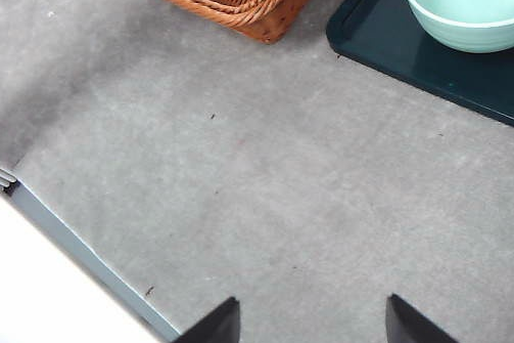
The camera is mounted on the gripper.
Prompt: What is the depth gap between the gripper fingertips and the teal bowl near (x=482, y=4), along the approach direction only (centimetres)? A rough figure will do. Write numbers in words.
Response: twenty-nine centimetres

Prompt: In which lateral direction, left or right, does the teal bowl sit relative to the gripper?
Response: right

